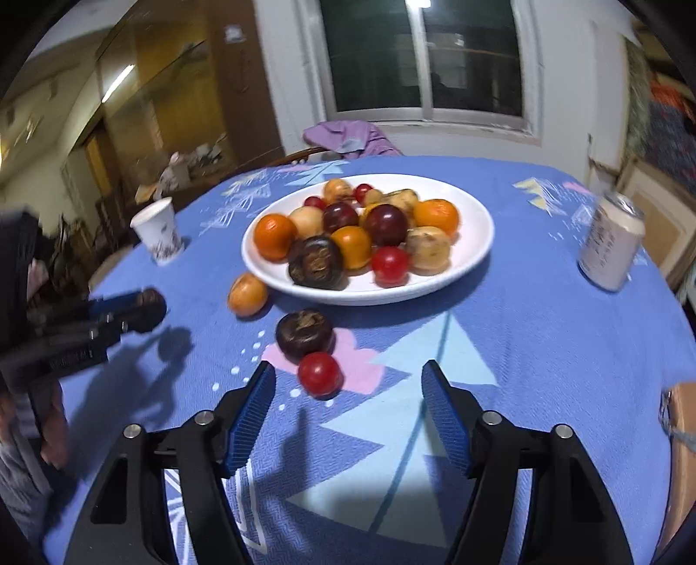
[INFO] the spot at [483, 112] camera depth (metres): 0.990
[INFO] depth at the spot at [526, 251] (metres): 0.243
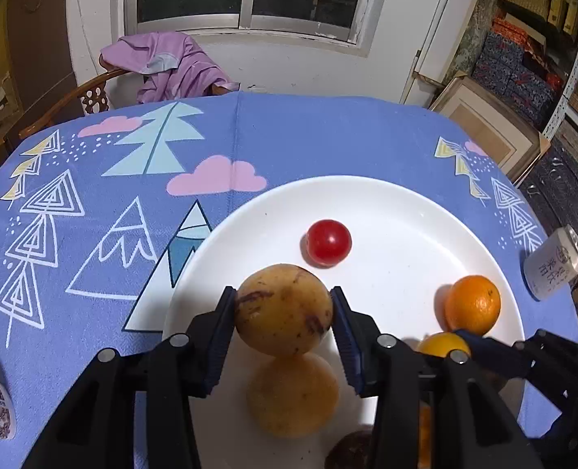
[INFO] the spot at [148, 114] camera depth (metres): 0.255
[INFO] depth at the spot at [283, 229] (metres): 0.167
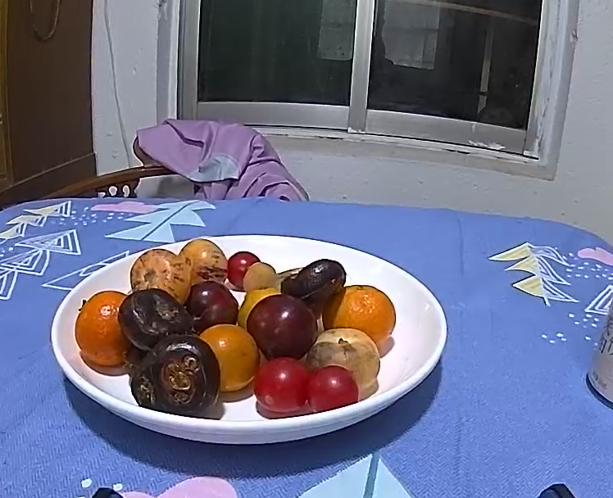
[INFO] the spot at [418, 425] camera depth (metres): 0.269
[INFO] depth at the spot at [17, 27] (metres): 1.023
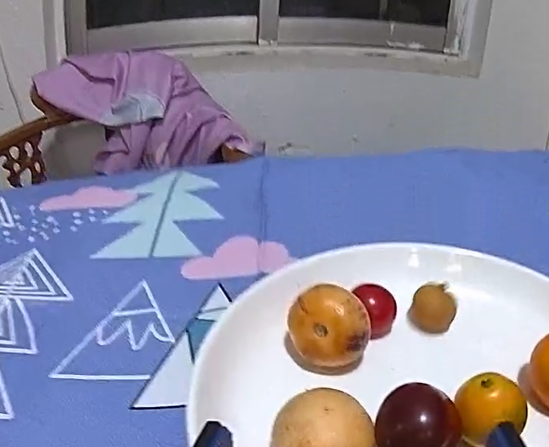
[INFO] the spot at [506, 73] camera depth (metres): 1.276
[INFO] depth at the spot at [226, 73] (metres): 1.250
